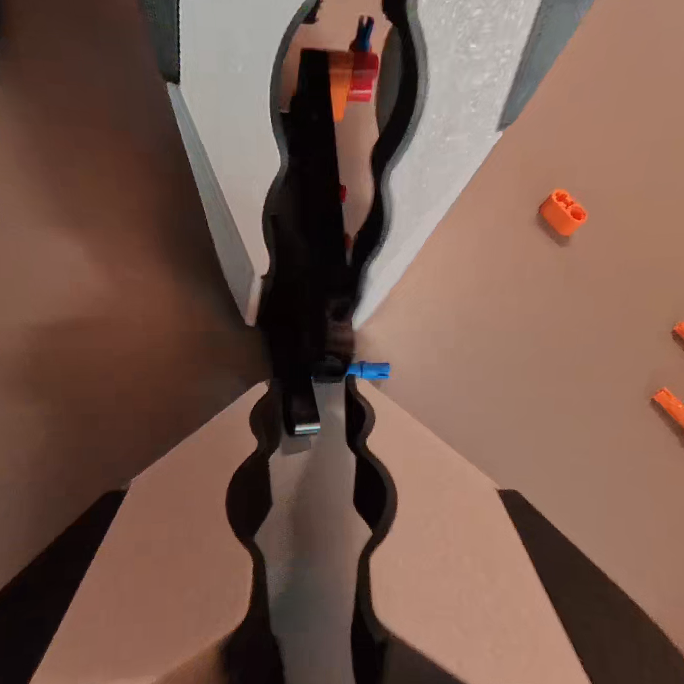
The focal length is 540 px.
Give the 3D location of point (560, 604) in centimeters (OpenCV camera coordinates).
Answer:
(3.0, 3.6, 7.0)

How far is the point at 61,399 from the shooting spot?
0.143 meters

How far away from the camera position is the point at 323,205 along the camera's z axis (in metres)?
0.164

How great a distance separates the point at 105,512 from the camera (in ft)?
0.271

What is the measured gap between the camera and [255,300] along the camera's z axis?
15.1cm

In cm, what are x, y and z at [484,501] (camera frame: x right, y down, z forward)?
(2.4, 2.7, 8.9)

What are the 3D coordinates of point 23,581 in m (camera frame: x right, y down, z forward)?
(-0.045, 0.034, 0.069)

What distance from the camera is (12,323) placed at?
0.148 metres

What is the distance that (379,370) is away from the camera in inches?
6.42

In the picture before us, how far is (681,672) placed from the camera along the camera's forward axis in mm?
62

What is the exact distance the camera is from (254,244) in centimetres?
13.7

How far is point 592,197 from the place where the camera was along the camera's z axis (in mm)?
225
